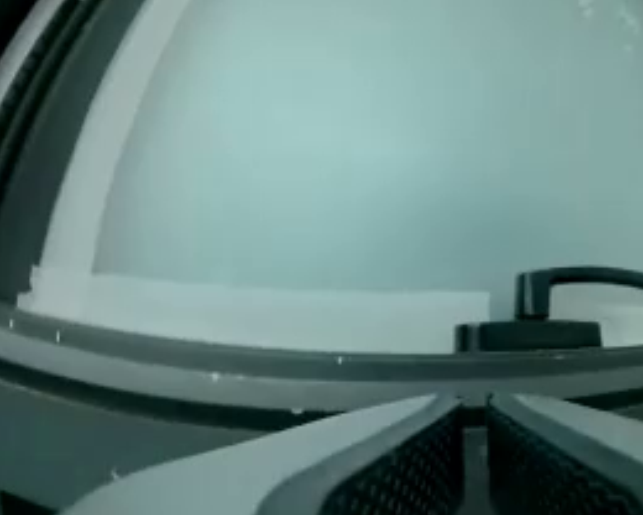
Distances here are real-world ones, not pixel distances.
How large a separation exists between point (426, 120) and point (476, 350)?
0.692ft

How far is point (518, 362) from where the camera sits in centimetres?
19.6

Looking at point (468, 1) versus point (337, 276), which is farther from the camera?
point (468, 1)

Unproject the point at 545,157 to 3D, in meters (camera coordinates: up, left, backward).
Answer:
(0.098, -0.210, -0.306)

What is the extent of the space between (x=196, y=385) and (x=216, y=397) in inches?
0.46

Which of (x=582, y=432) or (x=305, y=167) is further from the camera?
(x=305, y=167)

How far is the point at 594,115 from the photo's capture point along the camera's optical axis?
0.316 m

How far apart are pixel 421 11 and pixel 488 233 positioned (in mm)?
263

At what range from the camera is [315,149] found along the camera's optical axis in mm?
315

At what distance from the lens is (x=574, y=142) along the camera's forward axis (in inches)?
12.15

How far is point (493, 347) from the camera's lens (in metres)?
0.219

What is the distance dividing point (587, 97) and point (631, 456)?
0.425 meters

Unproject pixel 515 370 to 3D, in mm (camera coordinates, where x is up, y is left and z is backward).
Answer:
(-68, -107, -192)

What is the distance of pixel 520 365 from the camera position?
0.636 ft

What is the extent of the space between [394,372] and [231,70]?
0.295 meters

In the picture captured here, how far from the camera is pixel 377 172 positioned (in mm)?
309

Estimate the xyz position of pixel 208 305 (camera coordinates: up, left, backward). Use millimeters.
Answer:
(-35, 82, -288)

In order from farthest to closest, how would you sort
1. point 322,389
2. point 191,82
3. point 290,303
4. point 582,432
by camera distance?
point 191,82 > point 290,303 > point 322,389 > point 582,432

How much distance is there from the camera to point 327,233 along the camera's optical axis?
11.73 inches

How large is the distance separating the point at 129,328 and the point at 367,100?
0.865 feet

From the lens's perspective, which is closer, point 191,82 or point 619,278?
point 619,278

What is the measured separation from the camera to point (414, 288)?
0.935 feet

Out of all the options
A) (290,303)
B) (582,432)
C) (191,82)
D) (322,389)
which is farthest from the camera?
(191,82)
